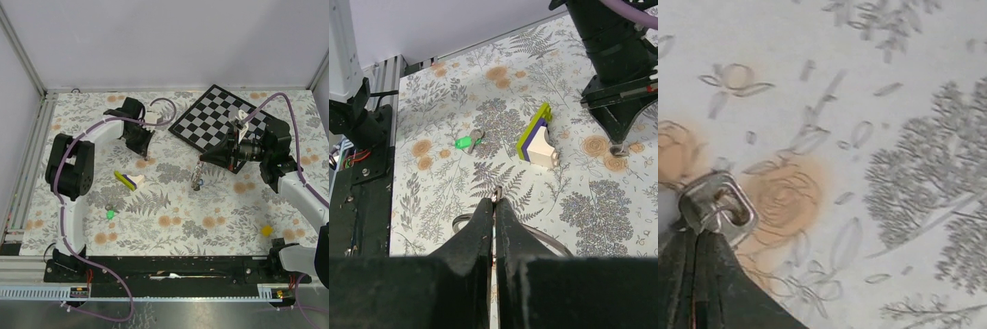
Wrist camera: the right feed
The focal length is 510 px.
real distance the spot at (803, 103) to the small silver key near (718, 207) - 1.6 in
the small silver key near (718, 207) depth value - 6.1 in
distance from camera to the spot at (796, 143) - 6.2 in
the spot at (723, 204)–the spot at (795, 253) distance - 1.3 in
camera-to-spot at (681, 217) distance - 6.0 in
camera-to-spot at (741, 70) distance - 5.6 in
camera range to the spot at (723, 204) - 6.1 in
the spot at (796, 143) → the spot at (741, 70) length - 1.1 in
